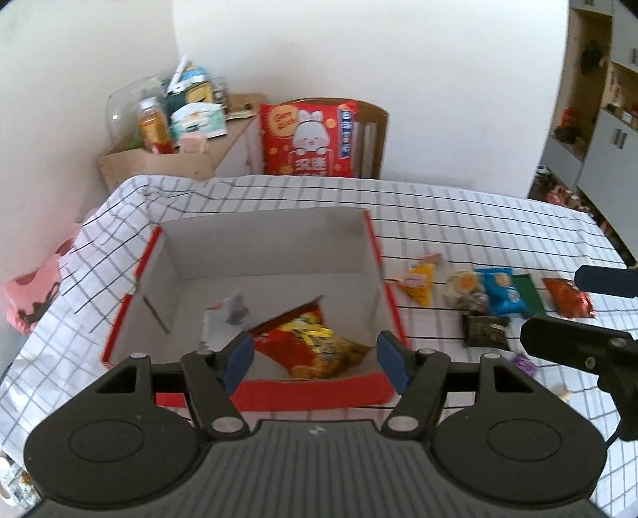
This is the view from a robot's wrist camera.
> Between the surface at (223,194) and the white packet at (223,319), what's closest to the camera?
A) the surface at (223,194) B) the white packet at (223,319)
B
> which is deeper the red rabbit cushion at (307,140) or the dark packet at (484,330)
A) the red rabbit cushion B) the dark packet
A
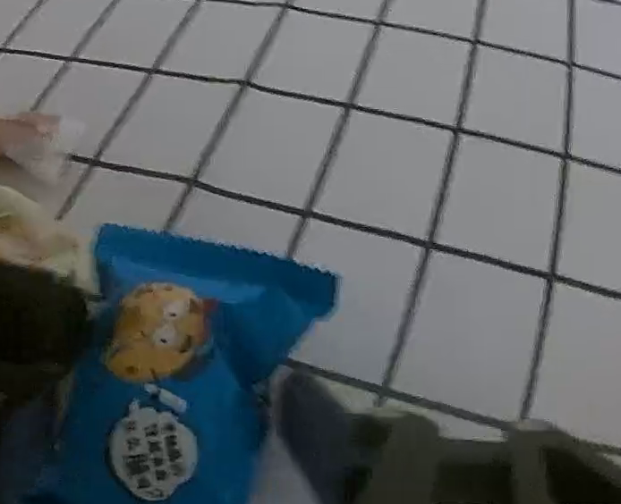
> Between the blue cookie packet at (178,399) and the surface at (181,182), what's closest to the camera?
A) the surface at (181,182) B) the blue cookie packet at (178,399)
B
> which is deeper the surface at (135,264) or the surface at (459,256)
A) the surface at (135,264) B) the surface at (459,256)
B
